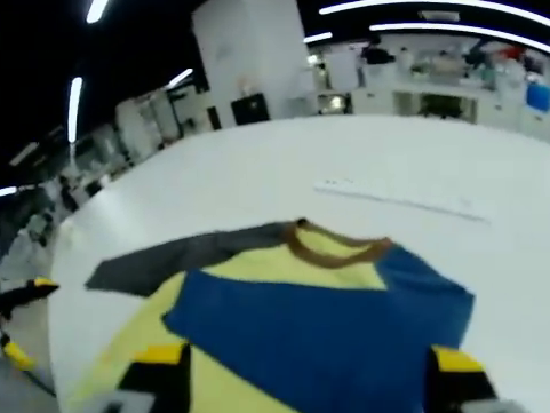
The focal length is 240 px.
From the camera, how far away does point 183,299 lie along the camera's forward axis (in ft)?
0.88

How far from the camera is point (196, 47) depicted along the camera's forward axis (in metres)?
2.56

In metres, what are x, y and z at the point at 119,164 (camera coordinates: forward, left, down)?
(4.562, 3.523, -1.054)

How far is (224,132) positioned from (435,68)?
5.17 m

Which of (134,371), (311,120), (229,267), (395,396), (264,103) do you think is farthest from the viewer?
(264,103)

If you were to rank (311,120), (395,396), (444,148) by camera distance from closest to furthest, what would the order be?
1. (395,396)
2. (444,148)
3. (311,120)

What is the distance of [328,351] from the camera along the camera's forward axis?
0.547 feet

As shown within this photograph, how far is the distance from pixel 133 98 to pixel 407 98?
547.0cm

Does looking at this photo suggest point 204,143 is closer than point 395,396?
No

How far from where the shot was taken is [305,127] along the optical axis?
0.90 metres

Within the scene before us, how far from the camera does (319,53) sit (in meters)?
4.72

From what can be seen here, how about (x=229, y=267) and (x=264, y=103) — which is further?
(x=264, y=103)

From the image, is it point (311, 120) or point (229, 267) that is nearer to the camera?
point (229, 267)

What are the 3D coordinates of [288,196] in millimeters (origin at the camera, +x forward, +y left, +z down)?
(435, -25, -19)

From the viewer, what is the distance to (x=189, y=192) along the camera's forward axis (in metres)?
0.61

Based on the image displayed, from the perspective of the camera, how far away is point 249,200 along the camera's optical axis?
0.46 meters

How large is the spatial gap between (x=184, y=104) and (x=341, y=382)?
620.8cm

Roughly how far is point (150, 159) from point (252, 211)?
1.44 m

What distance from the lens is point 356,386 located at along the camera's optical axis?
0.13m

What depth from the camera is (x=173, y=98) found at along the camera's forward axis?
5289 millimetres

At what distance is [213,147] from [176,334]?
950 millimetres

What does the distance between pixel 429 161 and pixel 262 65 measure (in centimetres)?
246.2

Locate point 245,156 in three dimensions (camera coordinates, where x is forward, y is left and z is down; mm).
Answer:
(748, 95, -160)
